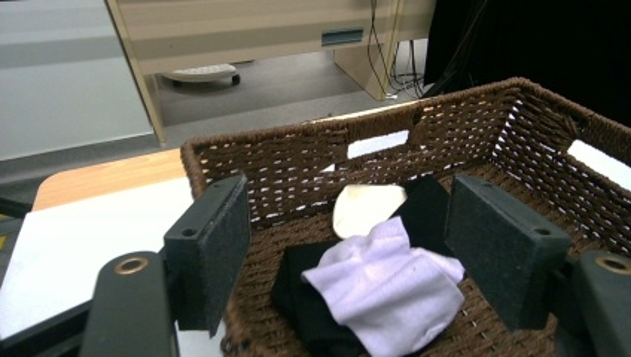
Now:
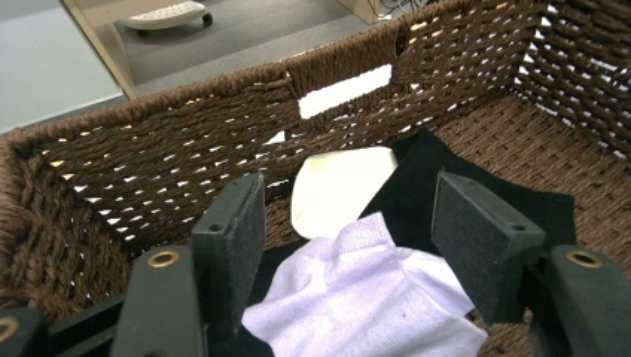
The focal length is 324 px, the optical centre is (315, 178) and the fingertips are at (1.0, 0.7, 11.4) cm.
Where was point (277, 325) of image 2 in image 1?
[330, 280]
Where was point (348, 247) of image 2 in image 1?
[378, 236]
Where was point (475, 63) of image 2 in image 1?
[464, 137]
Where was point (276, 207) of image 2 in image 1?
[319, 219]
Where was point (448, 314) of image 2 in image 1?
[440, 271]
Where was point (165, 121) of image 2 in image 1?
[270, 145]
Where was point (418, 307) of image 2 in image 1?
[423, 264]
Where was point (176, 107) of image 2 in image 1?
[279, 138]
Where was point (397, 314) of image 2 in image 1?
[410, 268]
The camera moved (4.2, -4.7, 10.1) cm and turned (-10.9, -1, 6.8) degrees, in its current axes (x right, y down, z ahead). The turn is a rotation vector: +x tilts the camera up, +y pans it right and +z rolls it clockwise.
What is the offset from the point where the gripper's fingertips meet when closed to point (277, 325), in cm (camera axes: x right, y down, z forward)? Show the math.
In image 1: (330, 280)
Lens distortion: small
Corrected for the turn = (330, 280) rotated by (10.9, 1, -6.8) degrees = (343, 213)
Disparity in y = 213 − 325 = -112 px
Pixels from centre = 213 − 178 = 35 px
Depth = (focal length × move down − pixels from centre × move ahead) / disparity = (324 × (-4.7) − 35 × 10.1) / (-112) = (-1522.8 − 353.5) / (-112) = -1876.3 / (-112) = 16.8 cm
Right of the camera = (x − centre x) × depth / focal length = (277 − 315) × 16.8 / 324 = -2.0 cm
Down from the camera = (y − centre y) × depth / focal length = (325 − 178) × 16.8 / 324 = 7.6 cm
From the fingertips = (right, down, depth) − fingertips = (-2.0, 7.6, 16.8) − (1.0, 0.7, 11.4) = (-3.0, 6.9, 5.4) cm
Between the fingers? no
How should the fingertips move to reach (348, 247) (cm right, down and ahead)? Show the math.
In image 1: (378, 236)
Lens distortion: small
Corrected for the turn = (378, 236) rotated by (10.9, 1, -6.8) degrees = (386, 166)
Disparity in y = 166 − 247 = -81 px
Pixels from centre = 166 − 178 = -12 px
Depth = (focal length × move down − pixels from centre × move ahead) / disparity = (324 × (-4.7) − (-12) × 10.1) / (-81) = (-1522.8 − (-121.2)) / (-81) = -1401.6 / (-81) = 17.3 cm
Right of the camera = (x − centre x) × depth / focal length = (348 − 315) × 17.3 / 324 = 1.8 cm
Down from the camera = (y − centre y) × depth / focal length = (247 − 178) × 17.3 / 324 = 3.7 cm
From the fingertips = (right, down, depth) − fingertips = (1.8, 3.7, 17.3) − (1.0, 0.7, 11.4) = (0.8, 3.0, 5.9) cm
Between the fingers? no
